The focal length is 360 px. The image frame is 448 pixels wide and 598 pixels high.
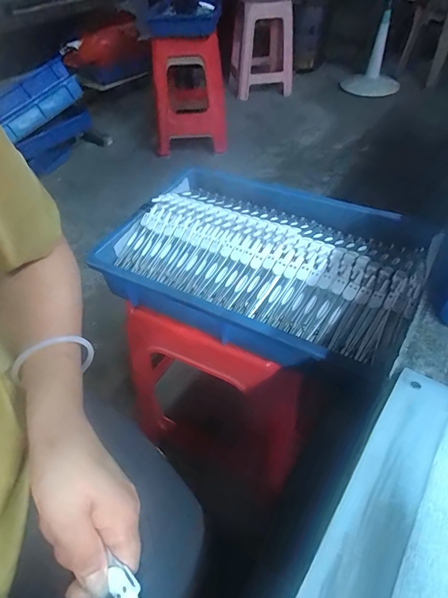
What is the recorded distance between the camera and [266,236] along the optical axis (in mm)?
513

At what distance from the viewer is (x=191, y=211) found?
555 millimetres

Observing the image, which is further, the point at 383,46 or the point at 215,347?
the point at 383,46

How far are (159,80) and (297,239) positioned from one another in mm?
1391

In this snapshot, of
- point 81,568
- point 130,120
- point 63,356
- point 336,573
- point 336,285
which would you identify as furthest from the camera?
point 130,120

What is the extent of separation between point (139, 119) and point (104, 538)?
1.901 metres

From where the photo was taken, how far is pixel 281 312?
18.09 inches

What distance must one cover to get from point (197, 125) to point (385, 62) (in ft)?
3.508

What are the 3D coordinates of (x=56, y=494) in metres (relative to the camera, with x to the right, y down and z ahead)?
(-0.108, 0.126, 0.222)

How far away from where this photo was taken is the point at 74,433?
9.70 inches

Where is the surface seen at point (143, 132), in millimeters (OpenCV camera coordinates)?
(-399, -807, 1804)

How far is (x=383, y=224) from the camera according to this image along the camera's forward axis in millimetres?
545

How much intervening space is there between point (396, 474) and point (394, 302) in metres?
0.260

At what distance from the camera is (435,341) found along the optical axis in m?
0.278

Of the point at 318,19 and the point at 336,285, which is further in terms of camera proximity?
the point at 318,19

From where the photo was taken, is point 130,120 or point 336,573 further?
point 130,120

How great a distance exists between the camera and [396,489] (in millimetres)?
199

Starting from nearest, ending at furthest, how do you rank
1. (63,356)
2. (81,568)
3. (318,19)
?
(81,568) → (63,356) → (318,19)

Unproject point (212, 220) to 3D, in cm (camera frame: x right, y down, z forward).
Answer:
(-1.9, -11.4, 53.8)

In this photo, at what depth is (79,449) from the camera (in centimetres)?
24.0

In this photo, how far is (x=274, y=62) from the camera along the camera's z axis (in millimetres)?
2149

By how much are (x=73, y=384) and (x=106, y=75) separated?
1920 mm

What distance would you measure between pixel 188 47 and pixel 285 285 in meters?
1.375
